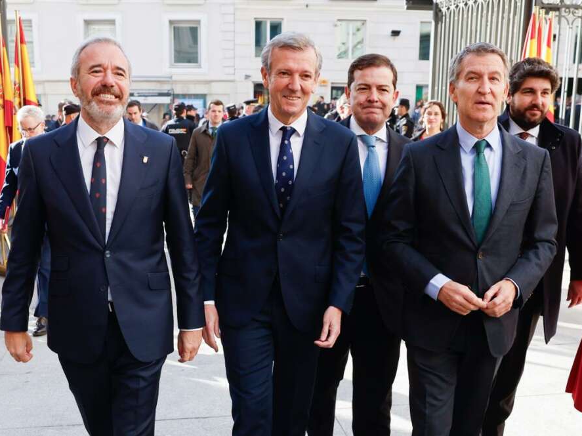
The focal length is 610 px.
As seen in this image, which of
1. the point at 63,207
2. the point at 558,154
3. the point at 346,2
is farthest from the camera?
the point at 346,2

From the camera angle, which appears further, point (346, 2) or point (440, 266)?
point (346, 2)

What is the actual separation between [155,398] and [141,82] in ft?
70.0

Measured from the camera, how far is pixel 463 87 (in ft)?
7.97

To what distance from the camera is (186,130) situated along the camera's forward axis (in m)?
10.2

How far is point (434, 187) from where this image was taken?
2.39m

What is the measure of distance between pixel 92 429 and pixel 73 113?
6023mm

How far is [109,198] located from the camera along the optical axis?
228cm

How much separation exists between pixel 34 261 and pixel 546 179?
80.7 inches

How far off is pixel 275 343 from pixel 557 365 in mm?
2552

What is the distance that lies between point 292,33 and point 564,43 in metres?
21.2

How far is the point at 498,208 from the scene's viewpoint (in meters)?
2.34

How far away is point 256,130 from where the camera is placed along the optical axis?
2563 millimetres

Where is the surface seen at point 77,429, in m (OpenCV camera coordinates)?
(-1.15, 1.14, 3.30)

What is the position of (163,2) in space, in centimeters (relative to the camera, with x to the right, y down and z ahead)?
(-464, -784, 2225)

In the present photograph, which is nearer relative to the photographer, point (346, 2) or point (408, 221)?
point (408, 221)

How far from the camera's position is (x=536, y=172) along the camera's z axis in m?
2.46

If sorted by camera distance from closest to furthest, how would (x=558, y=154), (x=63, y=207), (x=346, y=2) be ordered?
(x=63, y=207)
(x=558, y=154)
(x=346, y=2)

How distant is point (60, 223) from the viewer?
2249 millimetres

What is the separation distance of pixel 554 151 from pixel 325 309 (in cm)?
132

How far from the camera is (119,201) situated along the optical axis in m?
2.25

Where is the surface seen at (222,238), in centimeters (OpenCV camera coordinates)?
(-30, 9, 273)
